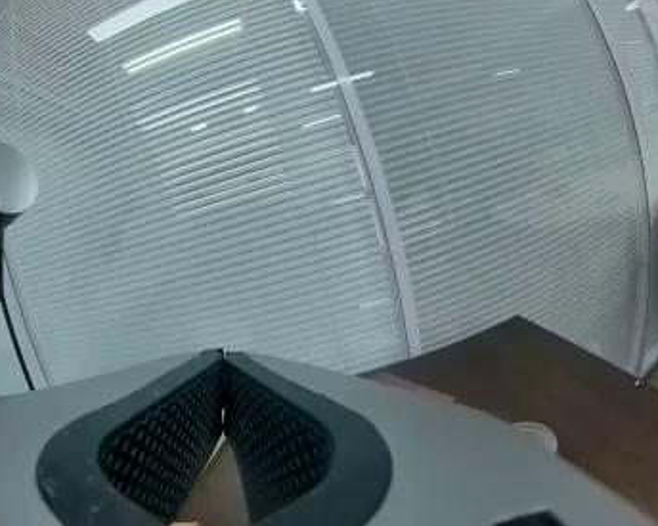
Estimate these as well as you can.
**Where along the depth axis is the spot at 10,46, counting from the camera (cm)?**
34.9 cm

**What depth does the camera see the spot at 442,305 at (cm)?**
73.9 cm

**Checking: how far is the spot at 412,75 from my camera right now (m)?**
0.613 m

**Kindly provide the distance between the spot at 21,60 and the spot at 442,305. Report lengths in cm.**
134.9 cm

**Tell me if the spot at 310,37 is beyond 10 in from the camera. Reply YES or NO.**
YES

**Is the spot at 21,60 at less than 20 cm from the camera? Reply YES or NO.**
NO

